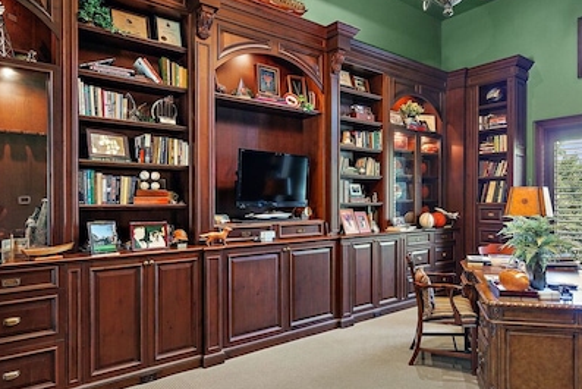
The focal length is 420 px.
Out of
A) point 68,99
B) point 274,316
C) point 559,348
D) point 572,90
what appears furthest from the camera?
point 572,90

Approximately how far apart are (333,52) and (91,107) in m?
2.51

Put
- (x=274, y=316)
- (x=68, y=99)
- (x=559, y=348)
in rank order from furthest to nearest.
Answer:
1. (x=274, y=316)
2. (x=68, y=99)
3. (x=559, y=348)

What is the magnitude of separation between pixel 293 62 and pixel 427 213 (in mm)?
2721

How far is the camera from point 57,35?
10.8 ft

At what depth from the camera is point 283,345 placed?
412 cm

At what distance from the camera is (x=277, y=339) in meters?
4.13

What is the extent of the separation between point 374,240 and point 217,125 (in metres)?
2.21

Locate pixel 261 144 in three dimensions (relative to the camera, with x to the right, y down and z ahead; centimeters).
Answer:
(-30, -55, 464)

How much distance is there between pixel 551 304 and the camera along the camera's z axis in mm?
2447

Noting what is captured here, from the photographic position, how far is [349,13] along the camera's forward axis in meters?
5.45

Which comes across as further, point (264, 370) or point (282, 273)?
point (282, 273)

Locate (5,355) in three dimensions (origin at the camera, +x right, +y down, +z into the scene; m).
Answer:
(-1.83, 1.05, 2.91)

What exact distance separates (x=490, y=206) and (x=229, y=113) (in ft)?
12.1

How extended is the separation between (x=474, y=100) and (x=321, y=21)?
2.43m

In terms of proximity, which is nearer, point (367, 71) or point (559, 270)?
point (559, 270)

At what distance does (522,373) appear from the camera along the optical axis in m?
2.55

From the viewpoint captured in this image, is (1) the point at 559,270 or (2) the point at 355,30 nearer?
(1) the point at 559,270

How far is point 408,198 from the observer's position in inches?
225

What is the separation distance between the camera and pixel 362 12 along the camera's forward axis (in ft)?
18.4

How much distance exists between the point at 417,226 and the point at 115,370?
3.95 meters

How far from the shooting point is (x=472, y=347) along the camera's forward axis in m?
3.27

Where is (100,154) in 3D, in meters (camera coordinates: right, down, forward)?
(-1.49, -0.31, 3.52)
